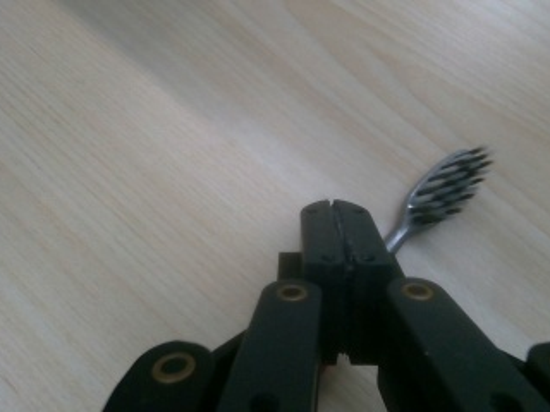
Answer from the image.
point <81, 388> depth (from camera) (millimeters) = 111
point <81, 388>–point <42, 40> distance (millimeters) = 129
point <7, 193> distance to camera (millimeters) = 131
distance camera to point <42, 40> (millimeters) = 150
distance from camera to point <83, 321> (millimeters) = 116
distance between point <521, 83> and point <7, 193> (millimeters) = 186
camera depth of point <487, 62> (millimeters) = 135
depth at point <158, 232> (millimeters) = 124
